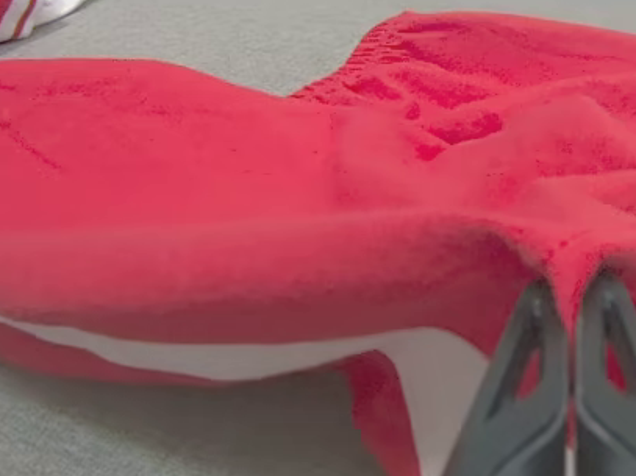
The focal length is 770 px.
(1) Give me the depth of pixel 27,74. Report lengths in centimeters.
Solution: 27.0
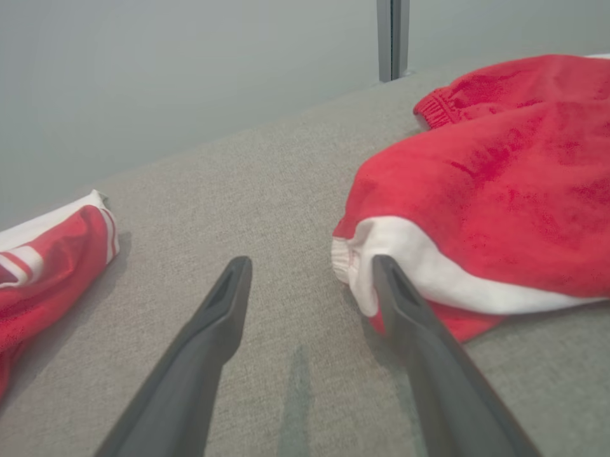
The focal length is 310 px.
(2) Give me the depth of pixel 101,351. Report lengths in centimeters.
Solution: 18.0
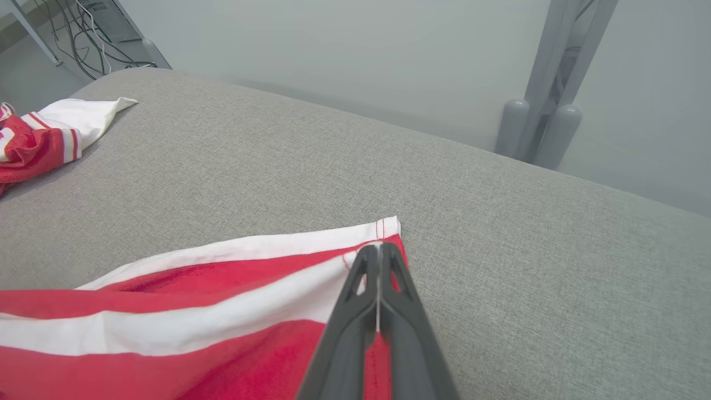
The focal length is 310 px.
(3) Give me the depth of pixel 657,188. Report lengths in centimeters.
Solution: 48.7
